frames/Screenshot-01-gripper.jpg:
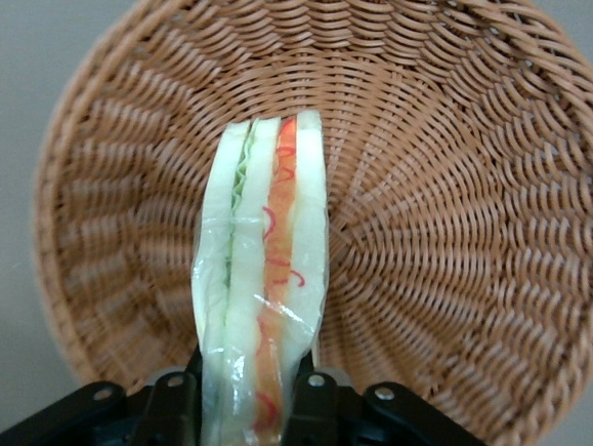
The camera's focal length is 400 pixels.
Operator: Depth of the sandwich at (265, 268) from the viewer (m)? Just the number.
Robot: 0.144
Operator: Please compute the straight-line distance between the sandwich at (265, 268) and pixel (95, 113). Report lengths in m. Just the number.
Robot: 0.122
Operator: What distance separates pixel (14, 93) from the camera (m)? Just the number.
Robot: 0.239
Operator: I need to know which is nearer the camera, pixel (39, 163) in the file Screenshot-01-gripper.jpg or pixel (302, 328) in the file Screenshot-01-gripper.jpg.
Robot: pixel (302, 328) in the file Screenshot-01-gripper.jpg
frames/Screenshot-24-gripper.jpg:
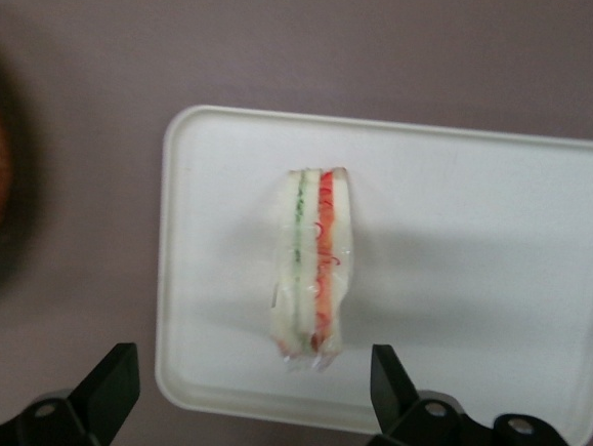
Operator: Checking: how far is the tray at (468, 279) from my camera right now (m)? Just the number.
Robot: 0.328
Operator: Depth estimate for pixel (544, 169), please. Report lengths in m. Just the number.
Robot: 0.310
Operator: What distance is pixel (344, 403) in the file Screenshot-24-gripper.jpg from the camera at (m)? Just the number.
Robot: 0.354
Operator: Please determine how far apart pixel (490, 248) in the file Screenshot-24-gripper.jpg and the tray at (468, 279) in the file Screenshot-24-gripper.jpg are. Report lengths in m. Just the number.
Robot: 0.031
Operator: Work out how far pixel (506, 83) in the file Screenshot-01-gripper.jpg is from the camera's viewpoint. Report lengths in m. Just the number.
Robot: 0.191
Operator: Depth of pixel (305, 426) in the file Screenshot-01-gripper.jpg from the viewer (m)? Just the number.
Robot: 0.091
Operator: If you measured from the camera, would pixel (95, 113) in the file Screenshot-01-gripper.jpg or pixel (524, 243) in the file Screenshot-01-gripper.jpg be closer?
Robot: pixel (95, 113) in the file Screenshot-01-gripper.jpg
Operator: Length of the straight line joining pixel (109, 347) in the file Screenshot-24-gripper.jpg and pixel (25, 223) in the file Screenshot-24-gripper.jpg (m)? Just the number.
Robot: 0.133
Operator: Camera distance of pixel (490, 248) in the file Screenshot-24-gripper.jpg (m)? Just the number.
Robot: 0.323
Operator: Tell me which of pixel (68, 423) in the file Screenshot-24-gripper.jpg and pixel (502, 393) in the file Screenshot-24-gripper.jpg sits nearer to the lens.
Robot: pixel (68, 423) in the file Screenshot-24-gripper.jpg
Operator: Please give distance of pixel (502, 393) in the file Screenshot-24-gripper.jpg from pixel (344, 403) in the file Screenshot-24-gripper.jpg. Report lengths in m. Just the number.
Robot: 0.135
